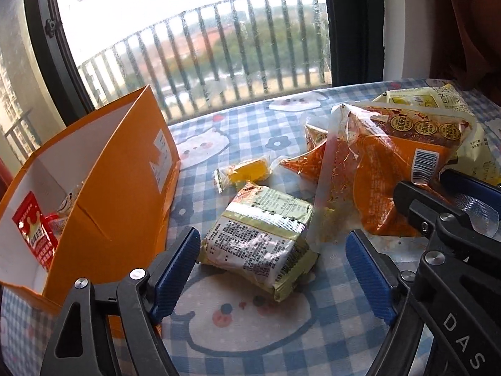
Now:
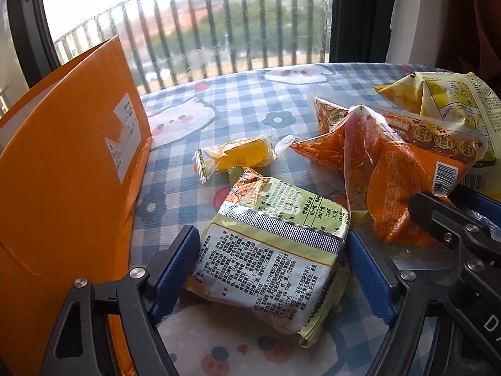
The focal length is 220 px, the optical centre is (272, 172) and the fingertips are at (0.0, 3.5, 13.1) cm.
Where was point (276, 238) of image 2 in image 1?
[261, 223]
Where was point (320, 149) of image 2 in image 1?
[302, 164]
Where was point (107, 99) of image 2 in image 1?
[148, 134]
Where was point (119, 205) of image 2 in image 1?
[159, 210]
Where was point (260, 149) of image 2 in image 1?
[260, 167]
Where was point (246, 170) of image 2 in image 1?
[248, 182]
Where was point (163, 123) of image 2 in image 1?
[188, 149]
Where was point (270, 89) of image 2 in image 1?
[273, 118]
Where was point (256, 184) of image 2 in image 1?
[253, 190]
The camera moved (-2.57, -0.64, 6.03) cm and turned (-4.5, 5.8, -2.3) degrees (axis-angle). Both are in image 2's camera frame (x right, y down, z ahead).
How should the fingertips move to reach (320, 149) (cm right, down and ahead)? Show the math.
Match in image 1: (302, 164)
Lens distortion: small
With the camera's turn undone = (302, 164) rotated by (4.5, -5.8, 2.3) degrees = (280, 148)
Disparity in x = 280 - 320 = -40 px
Pixels from centre = 280 - 272 = 8 px
Depth = (focal length * move right - pixels from centre * move ahead) / disparity = (220 * (-2.57) - 8 * 6.03) / (-40) = (-565.4 - 48.24) / (-40) = -613.64 / (-40) = 15.3 cm
Right of the camera = (x - centre x) * depth / focal length = (320 - 272) * 15.3 / 220 = 3.3 cm
Down from the camera = (y - centre y) * depth / focal length = (149 - 172) * 15.3 / 220 = -1.6 cm
Offset = (right, down, depth) - fingertips = (3.3, -1.6, 15.3) - (0.0, 3.5, 13.1) = (3.3, -5.1, 2.2) cm
Between the fingers? no
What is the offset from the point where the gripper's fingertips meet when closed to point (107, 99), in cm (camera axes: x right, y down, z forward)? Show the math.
Match in image 1: (148, 134)
Lens distortion: too large to triangulate
Depth by eye ≈ 11.2 cm
Right of the camera ≈ -11.3 cm
Down from the camera ≈ -5.0 cm
Offset = (right, down, depth) - fingertips = (-11.3, -5.0, 11.2) - (0.0, 3.5, 13.1) = (-11.3, -8.5, -1.9) cm
Between the fingers? no
